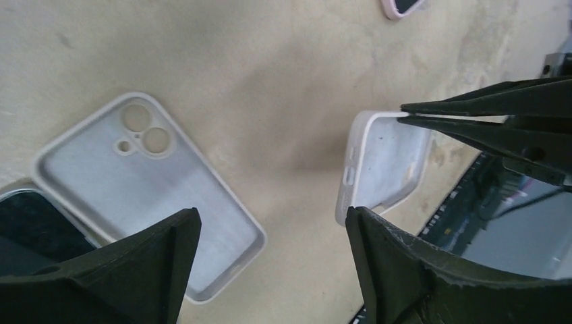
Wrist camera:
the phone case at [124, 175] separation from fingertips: 4.0 inches
